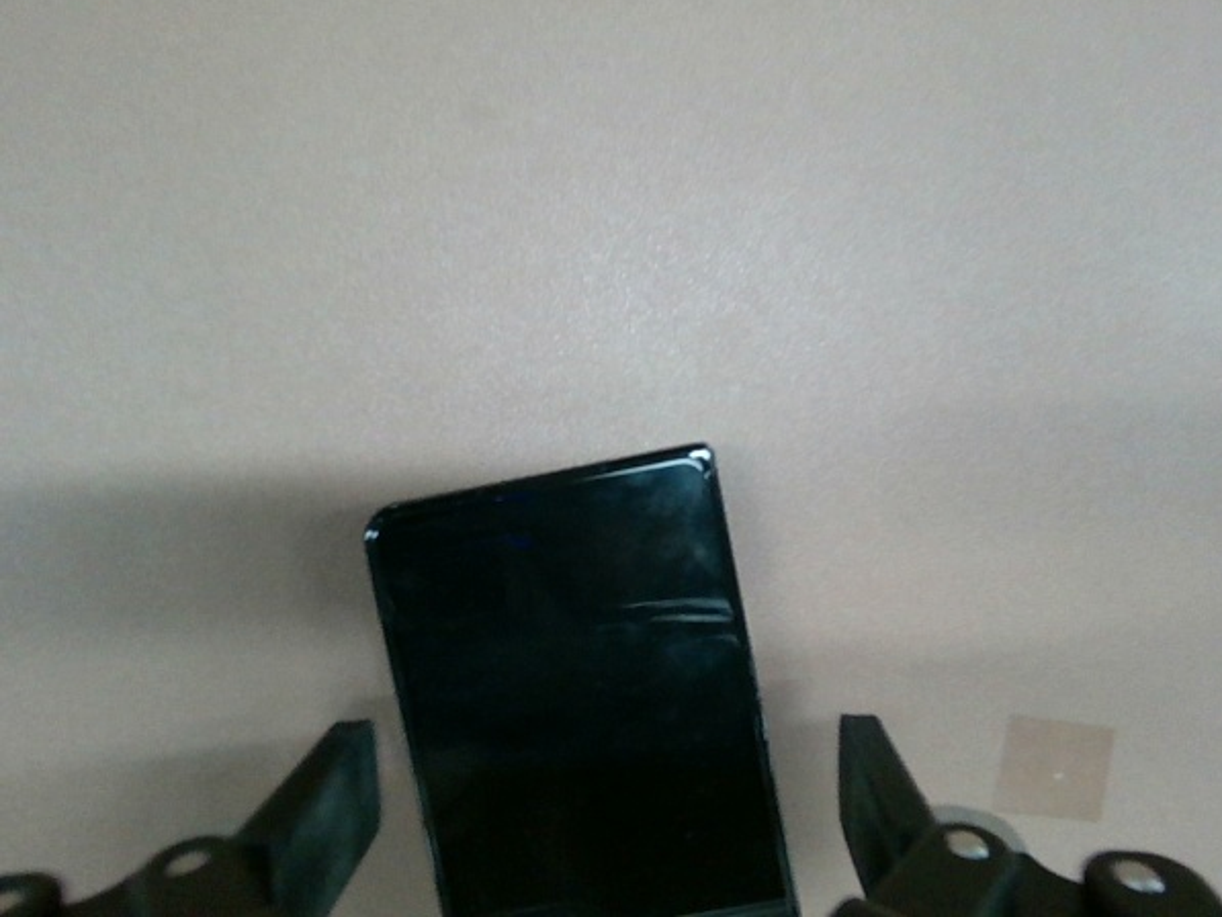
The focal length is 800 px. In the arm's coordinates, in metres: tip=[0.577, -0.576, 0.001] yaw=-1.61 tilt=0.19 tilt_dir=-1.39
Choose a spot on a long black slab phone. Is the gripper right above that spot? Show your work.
Long black slab phone: at (582, 692)
Spot straight below the gripper: (611, 734)
Offset right in the picture: about -0.007 m
Offset up in the picture: about 0.015 m
Picture right, in the arm's axes = (cos(yaw), sin(yaw)) = (cos(-1.61), sin(-1.61)) = (-0.039, -0.999)
Picture up, in the arm's axes = (-sin(yaw), cos(yaw)) = (0.999, -0.039)
Move = offset right * picture right + offset up * picture up = -0.007 * (-0.039, -0.999) + 0.015 * (0.999, -0.039) = (0.015, 0.006) m
Target = tip + move = (0.577, -0.576) + (0.015, 0.006) = (0.592, -0.570) m
Length of the move = sqrt(0.015^2 + 0.006^2) = 0.016 m
Lined up (within 0.02 m)? 0.016 < 0.02, so yes
